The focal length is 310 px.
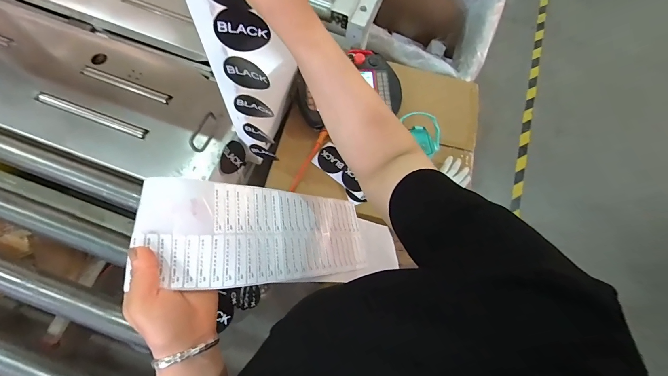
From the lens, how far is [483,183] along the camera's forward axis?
1482 mm

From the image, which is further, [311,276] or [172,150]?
[172,150]

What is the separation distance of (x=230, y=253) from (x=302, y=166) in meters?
0.53

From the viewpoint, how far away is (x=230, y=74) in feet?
1.68

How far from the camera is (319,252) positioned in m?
0.40

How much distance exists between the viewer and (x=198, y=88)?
74.4 cm

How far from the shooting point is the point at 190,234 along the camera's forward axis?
296mm

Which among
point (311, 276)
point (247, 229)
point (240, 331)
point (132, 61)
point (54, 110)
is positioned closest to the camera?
point (247, 229)

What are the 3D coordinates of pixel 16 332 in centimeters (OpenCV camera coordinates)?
(-94.0, 42.8, 92.0)

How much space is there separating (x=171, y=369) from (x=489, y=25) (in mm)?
1353

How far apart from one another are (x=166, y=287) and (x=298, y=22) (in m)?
0.28

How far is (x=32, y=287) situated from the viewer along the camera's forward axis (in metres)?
0.56

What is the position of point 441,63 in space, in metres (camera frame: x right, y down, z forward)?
(0.370, -0.427, 1.067)

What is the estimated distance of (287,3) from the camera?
286 millimetres

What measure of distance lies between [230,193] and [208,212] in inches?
1.21

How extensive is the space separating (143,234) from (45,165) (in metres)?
0.56

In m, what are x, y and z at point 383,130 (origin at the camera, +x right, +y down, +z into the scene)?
(0.056, -0.064, 0.349)

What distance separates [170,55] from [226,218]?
0.67 metres

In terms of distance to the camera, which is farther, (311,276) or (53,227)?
(53,227)

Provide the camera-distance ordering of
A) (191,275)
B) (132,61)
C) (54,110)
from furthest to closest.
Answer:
(132,61)
(54,110)
(191,275)

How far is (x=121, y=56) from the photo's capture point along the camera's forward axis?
765 mm

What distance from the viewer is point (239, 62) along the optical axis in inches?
19.77
